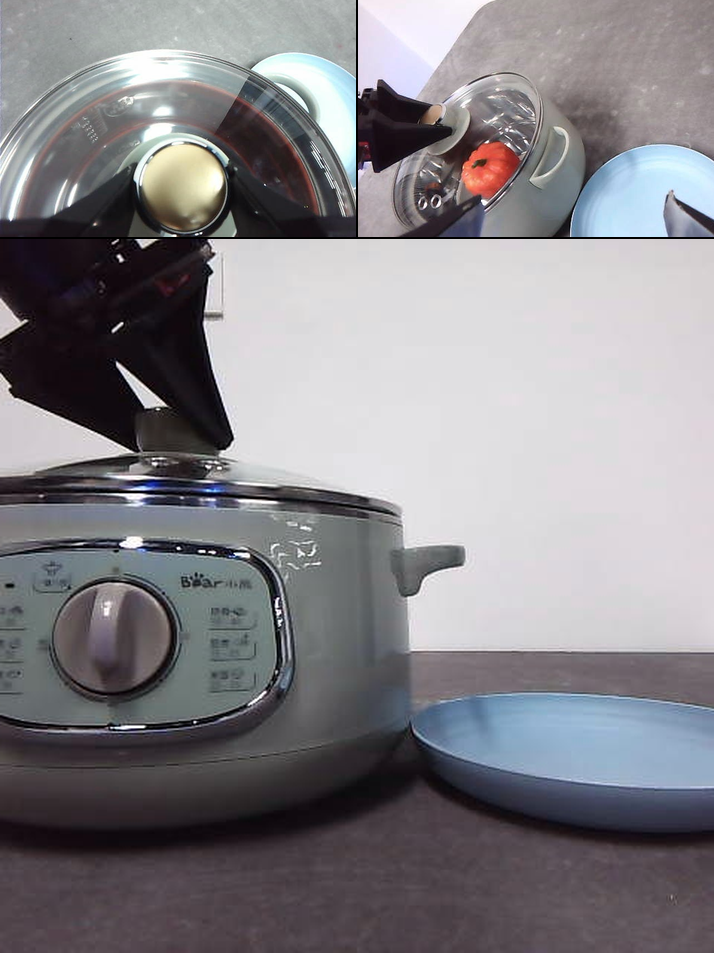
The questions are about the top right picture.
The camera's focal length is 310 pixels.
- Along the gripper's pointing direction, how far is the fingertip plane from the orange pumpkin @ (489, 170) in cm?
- 24.9 cm.
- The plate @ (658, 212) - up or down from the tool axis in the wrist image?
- Down.
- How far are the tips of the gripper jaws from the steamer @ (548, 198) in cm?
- 23.5 cm.
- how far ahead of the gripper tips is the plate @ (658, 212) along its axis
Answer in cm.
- 20.1 cm.
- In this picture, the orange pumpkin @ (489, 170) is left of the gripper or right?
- Left.
